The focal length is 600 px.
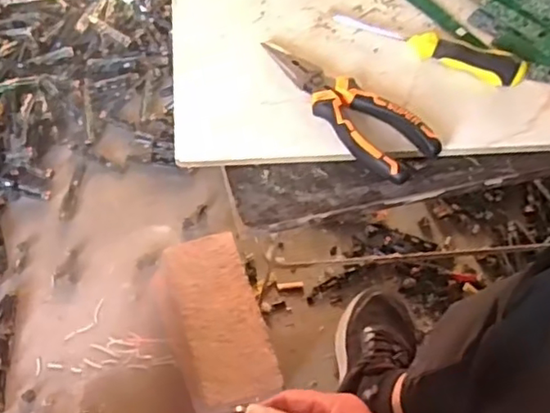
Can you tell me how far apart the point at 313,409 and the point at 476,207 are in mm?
603

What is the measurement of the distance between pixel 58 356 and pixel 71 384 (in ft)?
0.139

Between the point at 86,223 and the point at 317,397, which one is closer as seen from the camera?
the point at 317,397

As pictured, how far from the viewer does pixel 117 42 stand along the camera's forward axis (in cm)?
98.3

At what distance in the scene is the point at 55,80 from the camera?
92.7 cm

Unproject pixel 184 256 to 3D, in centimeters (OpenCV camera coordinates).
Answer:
(-12.0, 6.5, 76.7)

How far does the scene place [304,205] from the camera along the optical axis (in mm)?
440

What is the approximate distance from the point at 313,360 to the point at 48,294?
0.378 m

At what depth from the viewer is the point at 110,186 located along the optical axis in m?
0.896

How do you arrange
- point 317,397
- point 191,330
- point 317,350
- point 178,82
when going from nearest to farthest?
point 317,397 → point 178,82 → point 191,330 → point 317,350

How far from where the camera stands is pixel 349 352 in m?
0.784

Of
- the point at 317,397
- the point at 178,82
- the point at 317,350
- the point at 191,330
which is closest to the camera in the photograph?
the point at 317,397

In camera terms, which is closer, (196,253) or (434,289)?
(196,253)

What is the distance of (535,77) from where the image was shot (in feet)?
1.618

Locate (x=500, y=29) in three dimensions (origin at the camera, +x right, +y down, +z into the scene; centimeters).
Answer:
(17.5, -14.0, 51.6)

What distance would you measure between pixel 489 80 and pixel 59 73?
27.16 inches

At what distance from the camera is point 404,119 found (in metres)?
0.449

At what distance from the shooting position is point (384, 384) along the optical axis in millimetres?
662

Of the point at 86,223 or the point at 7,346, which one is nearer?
the point at 7,346

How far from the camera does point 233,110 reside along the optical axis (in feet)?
1.507

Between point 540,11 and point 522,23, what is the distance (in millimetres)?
14

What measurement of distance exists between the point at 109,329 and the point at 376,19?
0.531 m

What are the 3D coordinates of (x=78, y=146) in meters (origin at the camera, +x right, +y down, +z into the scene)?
(-0.317, -0.097, 0.923)
